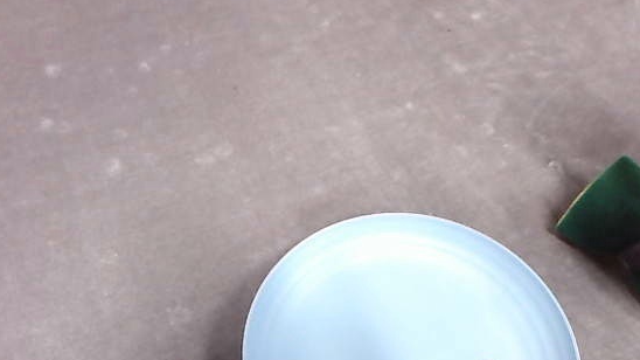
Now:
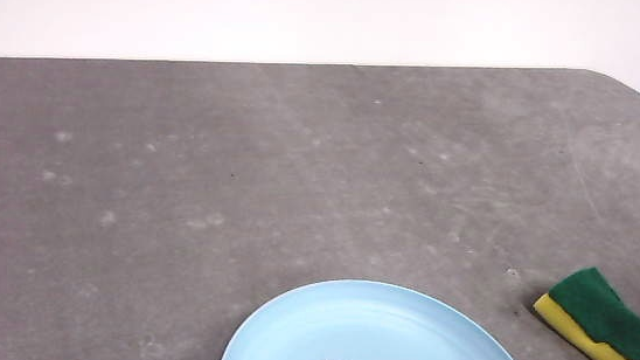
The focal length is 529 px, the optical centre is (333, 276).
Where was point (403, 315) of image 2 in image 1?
[429, 244]
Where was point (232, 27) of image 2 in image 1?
out of view
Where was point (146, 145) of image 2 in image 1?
[139, 64]
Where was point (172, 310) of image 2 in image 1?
[193, 268]
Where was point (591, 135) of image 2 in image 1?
out of view
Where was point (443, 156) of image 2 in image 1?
[474, 15]
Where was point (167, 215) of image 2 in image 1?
[173, 153]
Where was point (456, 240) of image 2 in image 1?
[489, 132]
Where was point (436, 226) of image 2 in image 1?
[466, 117]
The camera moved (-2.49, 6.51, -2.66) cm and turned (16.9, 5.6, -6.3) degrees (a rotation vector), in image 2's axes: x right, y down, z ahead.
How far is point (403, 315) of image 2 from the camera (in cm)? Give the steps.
In image 1: (429, 244)
Lens distortion: small
With the camera's turn undone = (429, 244) rotated by (-16.9, -5.6, 6.3) degrees = (372, 410)
Shift in y = 410 - 315 = 95 px
Pixels from centre = 410 - 276 = 134 px
Depth = (focal length × move down - pixels from centre × move ahead) / shift = (529 × 6.51 - 134 × (-2.66)) / 95 = (3443.79 - (-356.44)) / 95 = 3800.23 / 95 = 40.0 cm
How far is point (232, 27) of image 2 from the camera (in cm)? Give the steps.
In image 1: out of view, so can't triangulate
Depth by eye ≈ 71.6 cm
